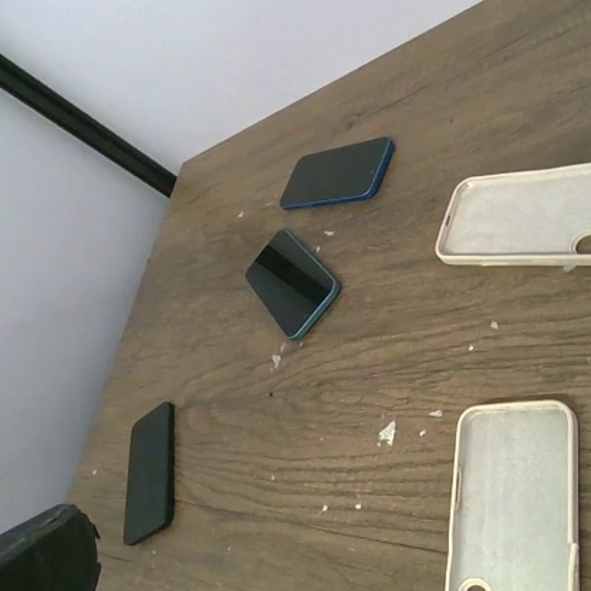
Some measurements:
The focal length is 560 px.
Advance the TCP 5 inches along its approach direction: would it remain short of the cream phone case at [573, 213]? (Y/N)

Y

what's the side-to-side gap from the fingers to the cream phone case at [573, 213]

Right: 153 millimetres

